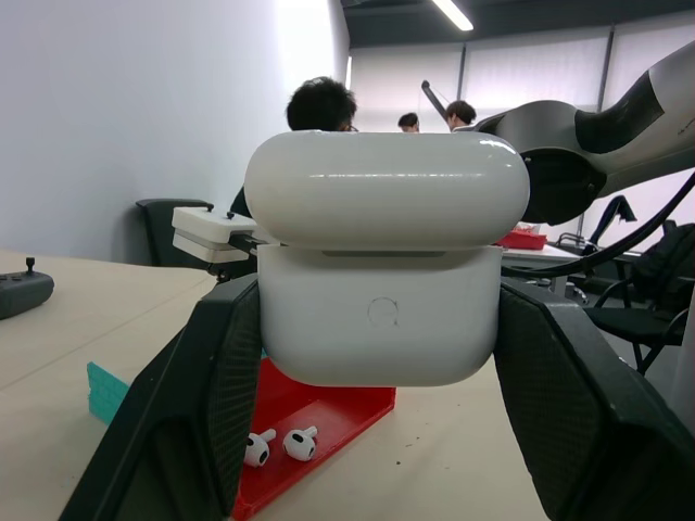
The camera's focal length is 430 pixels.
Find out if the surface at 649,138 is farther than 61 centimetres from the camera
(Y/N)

N

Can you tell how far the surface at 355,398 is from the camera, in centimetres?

~33 centimetres

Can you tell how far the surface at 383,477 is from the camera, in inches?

~10 inches

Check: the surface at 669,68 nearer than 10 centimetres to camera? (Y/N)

N

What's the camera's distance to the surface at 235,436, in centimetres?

~7 centimetres

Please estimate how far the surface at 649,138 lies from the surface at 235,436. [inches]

~12 inches

